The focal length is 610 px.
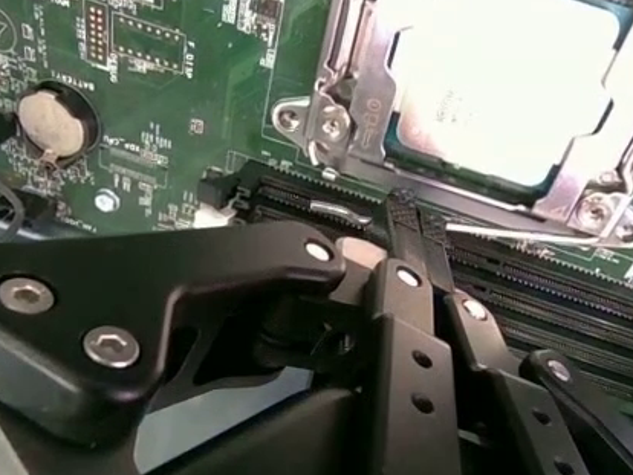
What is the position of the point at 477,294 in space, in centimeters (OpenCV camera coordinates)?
(4.7, 1.7, 17.5)

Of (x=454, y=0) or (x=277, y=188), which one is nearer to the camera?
(x=454, y=0)

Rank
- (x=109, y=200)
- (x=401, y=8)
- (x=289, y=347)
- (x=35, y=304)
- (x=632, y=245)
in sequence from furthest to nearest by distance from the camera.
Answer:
1. (x=109, y=200)
2. (x=632, y=245)
3. (x=401, y=8)
4. (x=289, y=347)
5. (x=35, y=304)

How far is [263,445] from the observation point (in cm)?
7.3

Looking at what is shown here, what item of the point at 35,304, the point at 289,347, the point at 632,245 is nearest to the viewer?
the point at 35,304

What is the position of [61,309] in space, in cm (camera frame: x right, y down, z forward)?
(-3.1, 0.9, 7.5)

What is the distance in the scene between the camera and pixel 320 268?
10.8 centimetres

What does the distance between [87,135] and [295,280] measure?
4.05 inches

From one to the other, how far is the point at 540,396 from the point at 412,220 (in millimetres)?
61

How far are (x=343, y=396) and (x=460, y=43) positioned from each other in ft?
0.280

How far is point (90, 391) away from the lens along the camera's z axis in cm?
6.7

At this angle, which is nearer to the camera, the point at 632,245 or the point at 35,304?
the point at 35,304

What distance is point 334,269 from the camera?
11.1 centimetres

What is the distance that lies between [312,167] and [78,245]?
9.1 centimetres

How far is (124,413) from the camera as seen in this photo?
7.0 cm

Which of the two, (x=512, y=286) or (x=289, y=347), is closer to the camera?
(x=289, y=347)

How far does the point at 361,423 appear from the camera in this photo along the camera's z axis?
3.14 inches

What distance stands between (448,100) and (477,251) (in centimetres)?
4.7

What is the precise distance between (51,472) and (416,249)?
88 mm

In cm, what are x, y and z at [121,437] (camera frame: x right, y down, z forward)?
(-2.3, 2.4, 7.2)

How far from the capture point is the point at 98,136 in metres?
0.183

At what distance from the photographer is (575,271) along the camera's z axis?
164 mm

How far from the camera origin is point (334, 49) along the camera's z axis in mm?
145
